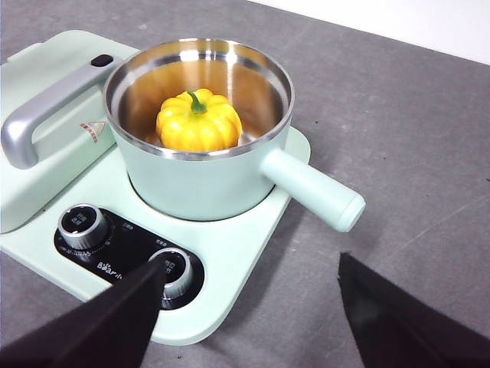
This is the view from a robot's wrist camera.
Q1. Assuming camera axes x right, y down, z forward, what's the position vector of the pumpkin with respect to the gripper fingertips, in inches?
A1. (-2.0, -3.4, 7.7)

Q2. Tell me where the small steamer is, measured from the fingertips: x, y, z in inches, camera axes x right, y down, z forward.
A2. (-1.4, -1.4, 5.4)

